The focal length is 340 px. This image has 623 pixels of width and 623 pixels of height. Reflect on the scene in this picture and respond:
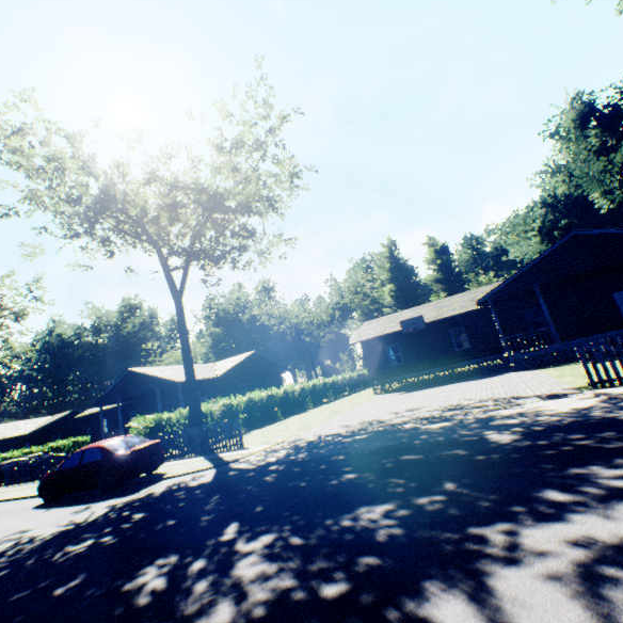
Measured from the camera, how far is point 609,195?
99.2 ft

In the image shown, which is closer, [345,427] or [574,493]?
[574,493]

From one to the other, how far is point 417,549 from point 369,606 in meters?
0.94

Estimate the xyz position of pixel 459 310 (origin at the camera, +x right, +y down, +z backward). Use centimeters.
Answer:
(1083, -6, -2542)

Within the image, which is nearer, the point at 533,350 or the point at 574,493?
the point at 574,493

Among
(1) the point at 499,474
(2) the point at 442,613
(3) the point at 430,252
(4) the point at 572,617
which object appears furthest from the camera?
(3) the point at 430,252

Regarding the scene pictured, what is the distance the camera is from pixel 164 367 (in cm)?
3120

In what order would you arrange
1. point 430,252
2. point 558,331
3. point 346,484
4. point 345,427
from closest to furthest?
point 346,484 → point 345,427 → point 558,331 → point 430,252

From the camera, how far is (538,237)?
38565 millimetres

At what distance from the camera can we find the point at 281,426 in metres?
20.7

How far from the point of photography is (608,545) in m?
3.06

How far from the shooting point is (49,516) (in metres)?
9.74

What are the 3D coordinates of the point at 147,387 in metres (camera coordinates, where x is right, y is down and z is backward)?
(-13.63, 6.32, -28.23)

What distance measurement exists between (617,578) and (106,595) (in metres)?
5.24

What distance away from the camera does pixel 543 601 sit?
2.61 metres

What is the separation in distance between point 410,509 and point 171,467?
11278 millimetres

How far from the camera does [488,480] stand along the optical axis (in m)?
5.06

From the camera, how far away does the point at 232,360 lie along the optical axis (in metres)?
35.5

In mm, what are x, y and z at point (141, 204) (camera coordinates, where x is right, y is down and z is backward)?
(-11353, -7144, -22208)

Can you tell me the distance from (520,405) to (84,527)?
1140 cm

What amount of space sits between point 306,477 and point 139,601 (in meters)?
4.06

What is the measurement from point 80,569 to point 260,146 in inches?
829

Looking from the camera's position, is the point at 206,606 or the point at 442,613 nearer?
the point at 442,613
